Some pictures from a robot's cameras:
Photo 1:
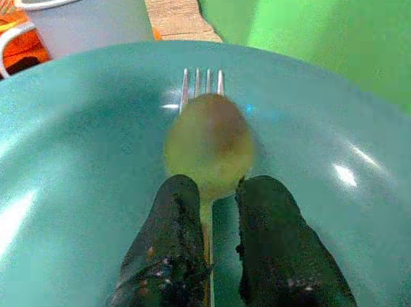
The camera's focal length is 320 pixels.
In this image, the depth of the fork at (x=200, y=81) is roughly 15.1 cm.
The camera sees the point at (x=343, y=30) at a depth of 15.2 cm.
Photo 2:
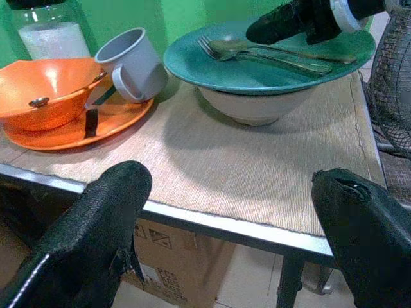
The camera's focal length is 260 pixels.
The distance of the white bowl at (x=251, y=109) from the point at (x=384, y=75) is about 42.2 cm.
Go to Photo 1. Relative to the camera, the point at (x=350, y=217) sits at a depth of 11.8 cm.
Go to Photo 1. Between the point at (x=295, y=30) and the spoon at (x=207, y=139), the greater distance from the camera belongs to the point at (x=295, y=30).
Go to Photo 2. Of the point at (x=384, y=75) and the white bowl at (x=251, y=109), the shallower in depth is the white bowl at (x=251, y=109).
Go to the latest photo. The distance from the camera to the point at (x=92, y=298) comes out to 6.1 cm.
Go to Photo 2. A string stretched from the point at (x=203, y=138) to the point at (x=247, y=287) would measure 65.3 cm.
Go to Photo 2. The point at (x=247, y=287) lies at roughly 78.4 cm from the camera.
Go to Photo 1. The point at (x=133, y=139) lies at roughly 14.4 cm from the camera.
